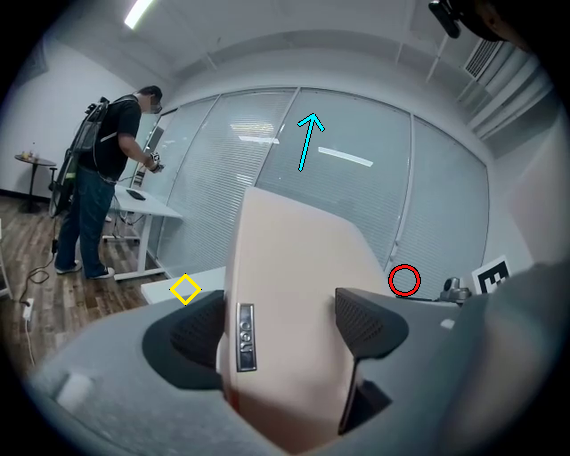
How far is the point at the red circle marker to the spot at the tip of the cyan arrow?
147 cm.
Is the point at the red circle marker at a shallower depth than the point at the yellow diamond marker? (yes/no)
No.
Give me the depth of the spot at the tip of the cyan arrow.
96 cm.
